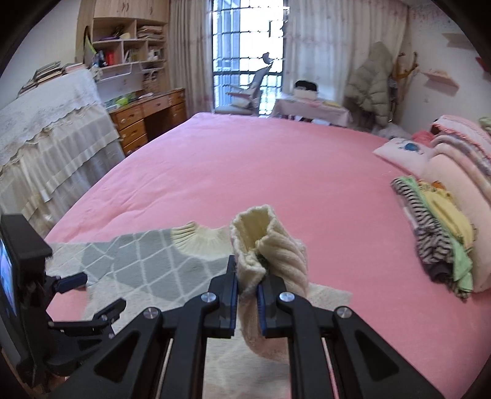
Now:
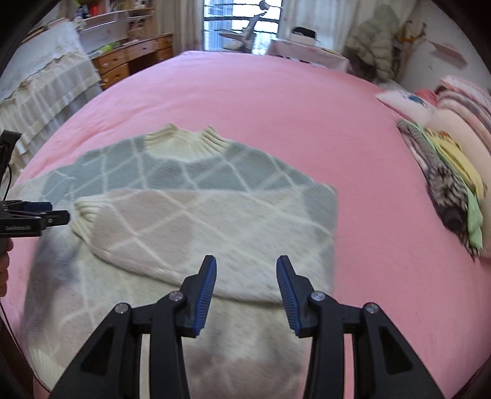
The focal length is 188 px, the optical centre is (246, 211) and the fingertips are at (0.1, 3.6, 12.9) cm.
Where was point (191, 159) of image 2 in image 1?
[211, 257]
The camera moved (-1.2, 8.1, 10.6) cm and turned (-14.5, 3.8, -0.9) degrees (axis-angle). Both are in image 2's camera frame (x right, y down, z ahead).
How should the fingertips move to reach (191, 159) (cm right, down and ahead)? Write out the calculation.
Match in image 1: (211, 257)
Lens distortion: too large to triangulate
Depth ≈ 28.8 cm
Right of the camera ≈ -8.9 cm
Down from the camera ≈ -8.4 cm
From the fingertips = (right, down, depth) − fingertips = (-8.9, -8.4, 28.8) − (0.1, 3.6, 12.9) = (-9.0, -12.0, 15.9) cm
Between the fingers? no
